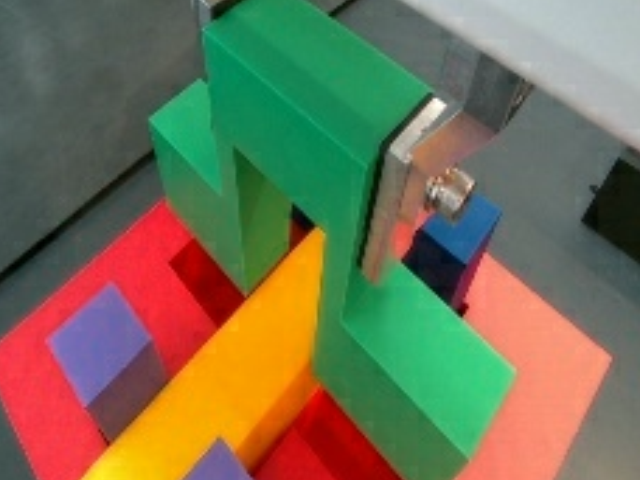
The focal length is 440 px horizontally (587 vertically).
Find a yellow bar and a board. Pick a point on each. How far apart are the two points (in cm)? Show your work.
Yellow bar: pixel (217, 397), depth: about 18.6 cm
Board: pixel (506, 478), depth: about 19.2 cm
Offset across the image: about 12.9 cm
Depth offset = 19.2 - 18.6 = 0.6 cm
Total distance = sqrt(offset across the image^2 + depth offset^2) = sqrt(12.9^2 + 0.6^2) = 12.9 cm
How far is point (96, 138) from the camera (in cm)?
34.2
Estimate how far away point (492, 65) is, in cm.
8.9
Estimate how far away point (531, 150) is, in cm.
35.8
